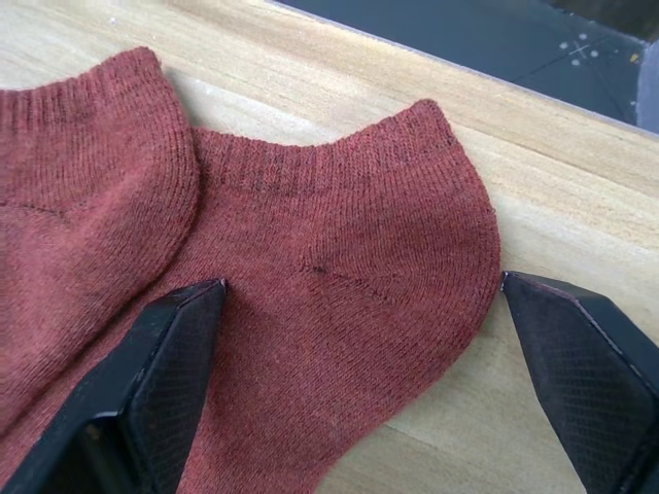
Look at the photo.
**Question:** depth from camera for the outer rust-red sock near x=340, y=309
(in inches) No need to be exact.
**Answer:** 4

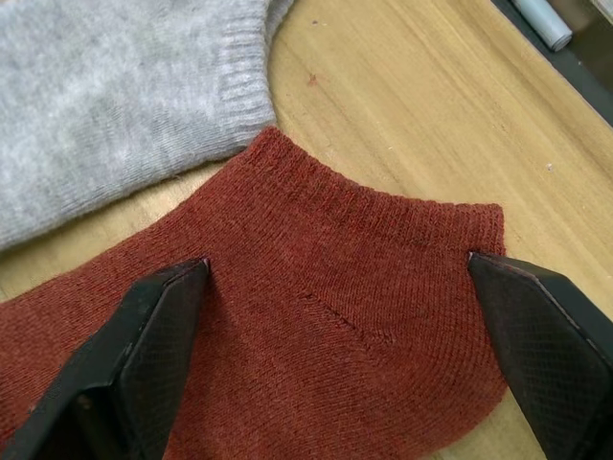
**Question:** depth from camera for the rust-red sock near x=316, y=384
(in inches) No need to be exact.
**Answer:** 4

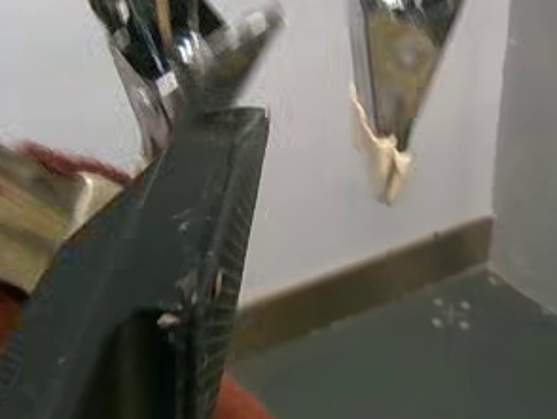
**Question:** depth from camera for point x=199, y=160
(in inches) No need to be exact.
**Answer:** 3

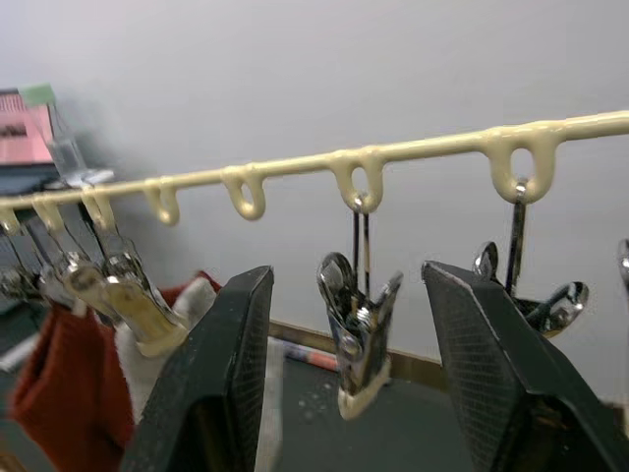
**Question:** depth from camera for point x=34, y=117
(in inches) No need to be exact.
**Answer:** 38

